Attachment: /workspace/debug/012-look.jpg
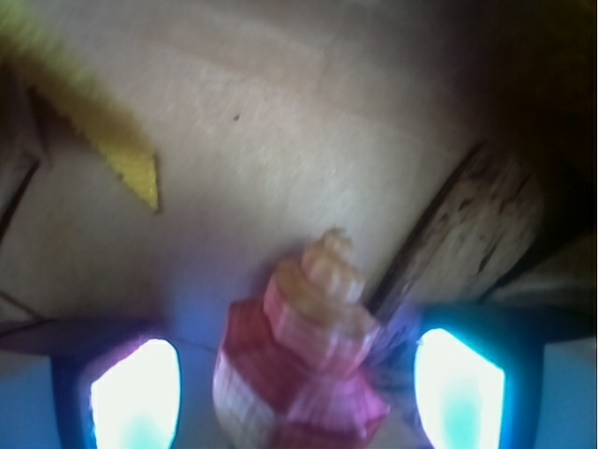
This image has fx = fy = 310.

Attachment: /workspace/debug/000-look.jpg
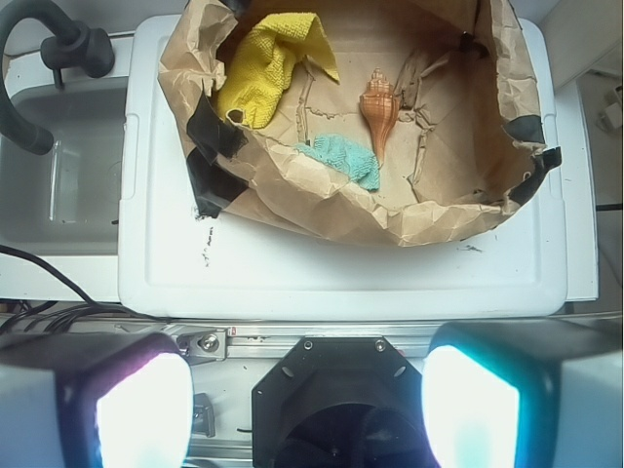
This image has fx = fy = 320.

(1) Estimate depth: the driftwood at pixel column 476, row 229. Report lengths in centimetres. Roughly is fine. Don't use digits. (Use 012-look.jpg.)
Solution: Eight centimetres
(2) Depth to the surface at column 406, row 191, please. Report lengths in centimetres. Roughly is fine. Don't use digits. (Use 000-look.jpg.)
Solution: Twenty-nine centimetres
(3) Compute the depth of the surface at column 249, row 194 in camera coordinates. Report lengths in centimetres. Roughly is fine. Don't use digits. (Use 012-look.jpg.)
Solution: Seven centimetres
